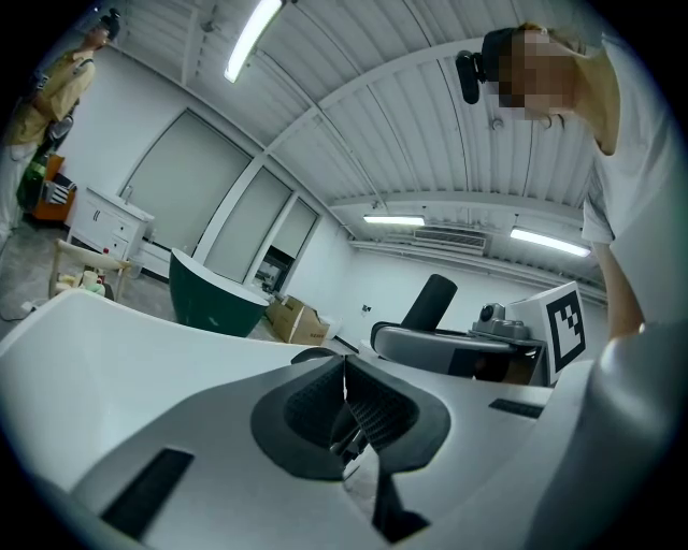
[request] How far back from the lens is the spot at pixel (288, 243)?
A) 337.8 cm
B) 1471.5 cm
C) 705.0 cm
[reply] A
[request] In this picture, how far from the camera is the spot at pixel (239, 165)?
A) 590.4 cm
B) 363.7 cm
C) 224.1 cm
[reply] C
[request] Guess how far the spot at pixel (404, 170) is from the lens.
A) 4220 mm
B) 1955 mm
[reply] B
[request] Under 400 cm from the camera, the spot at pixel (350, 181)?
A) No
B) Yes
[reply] B
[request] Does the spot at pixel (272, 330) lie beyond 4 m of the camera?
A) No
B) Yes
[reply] A
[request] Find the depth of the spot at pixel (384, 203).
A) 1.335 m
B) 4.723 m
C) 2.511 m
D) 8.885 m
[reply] C
